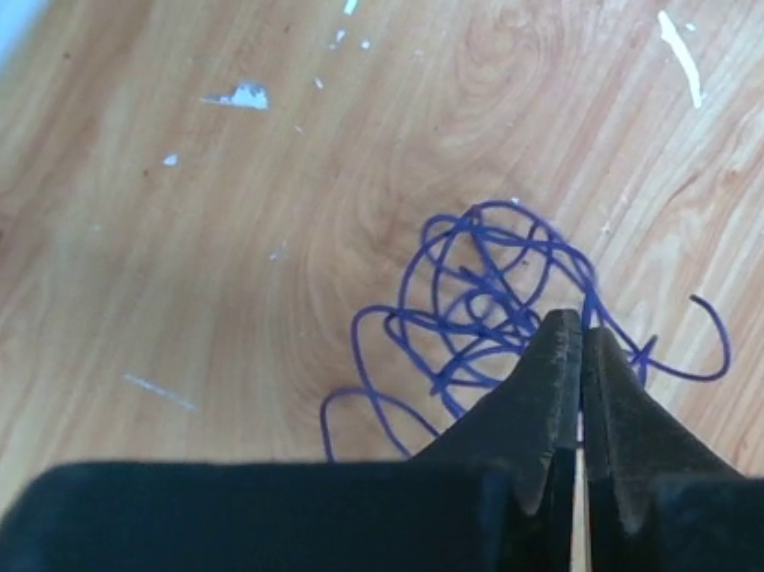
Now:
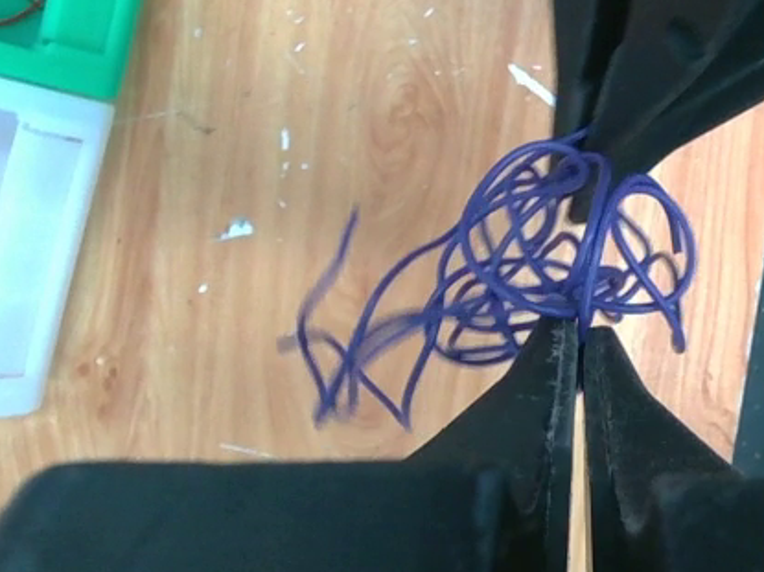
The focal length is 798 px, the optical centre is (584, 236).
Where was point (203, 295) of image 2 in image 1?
[168, 169]
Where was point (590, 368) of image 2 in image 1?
on the gripper
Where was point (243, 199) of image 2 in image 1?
[268, 59]
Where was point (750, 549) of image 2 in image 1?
on the gripper
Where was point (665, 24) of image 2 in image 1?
moved
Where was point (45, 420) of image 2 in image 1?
out of view
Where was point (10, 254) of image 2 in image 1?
out of view
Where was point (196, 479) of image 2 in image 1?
on the gripper
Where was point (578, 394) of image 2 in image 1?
on the gripper
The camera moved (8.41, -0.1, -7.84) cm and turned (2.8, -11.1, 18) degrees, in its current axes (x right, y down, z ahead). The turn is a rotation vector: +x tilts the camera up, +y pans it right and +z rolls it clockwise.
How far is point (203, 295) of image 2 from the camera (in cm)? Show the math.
Match in image 1: (168, 169)
Lens distortion: small
Corrected for the turn = (168, 169) rotated by (-2.8, 11.1, -18) degrees = (352, 310)
Shift in x = 352 - 203 = 149 px
Pixels from centre = 352 - 584 = -232 px
Depth = (focal length × move right - pixels from centre × move ahead) / shift = (798 × 8.41 - (-232) × (-7.84)) / 149 = (6711.18 - 1818.88) / 149 = 4892.3 / 149 = 32.8 cm
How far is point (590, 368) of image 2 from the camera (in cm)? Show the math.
Match in image 1: it moves with the camera, so can't triangulate
Depth ≈ 11.5 cm
